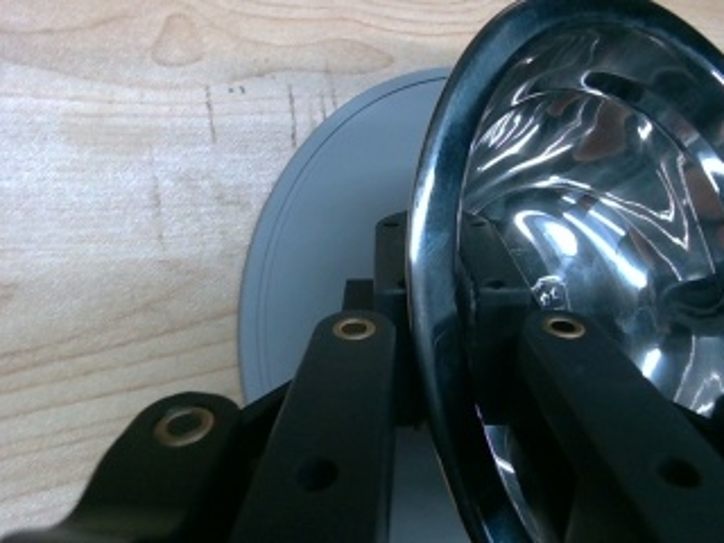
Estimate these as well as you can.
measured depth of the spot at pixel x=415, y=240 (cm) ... 8.4
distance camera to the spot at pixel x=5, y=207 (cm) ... 10.9
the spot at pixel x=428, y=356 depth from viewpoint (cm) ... 8.0
